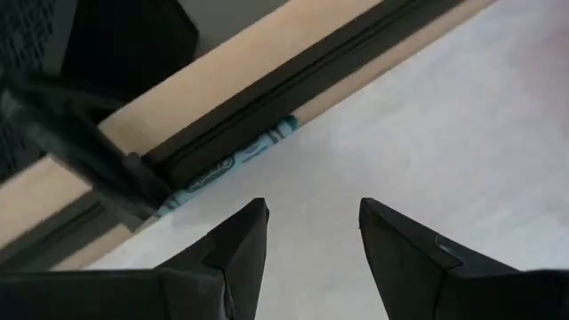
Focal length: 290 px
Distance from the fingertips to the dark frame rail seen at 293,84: 2.4 inches.
